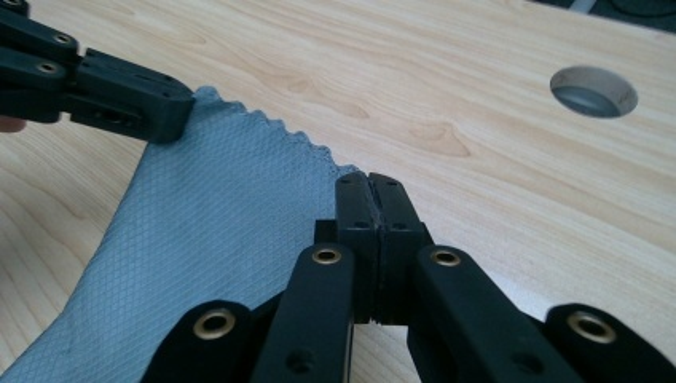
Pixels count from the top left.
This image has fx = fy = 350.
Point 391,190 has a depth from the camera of 0.097m.
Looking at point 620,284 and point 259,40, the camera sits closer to point 620,284.
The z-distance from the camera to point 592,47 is 0.245m.
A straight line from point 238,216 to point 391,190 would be 0.071m long.
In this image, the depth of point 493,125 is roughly 0.213m.
